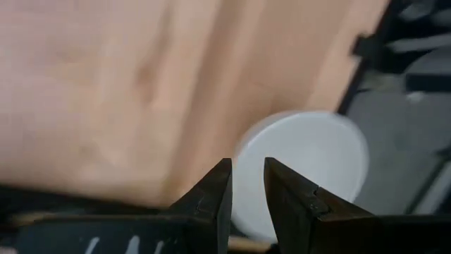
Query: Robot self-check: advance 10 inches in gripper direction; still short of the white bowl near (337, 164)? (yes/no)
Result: No.
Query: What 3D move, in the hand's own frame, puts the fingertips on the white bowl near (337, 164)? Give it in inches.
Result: Shift 4.2 inches to the right, 2.5 inches down and 4.8 inches forward.
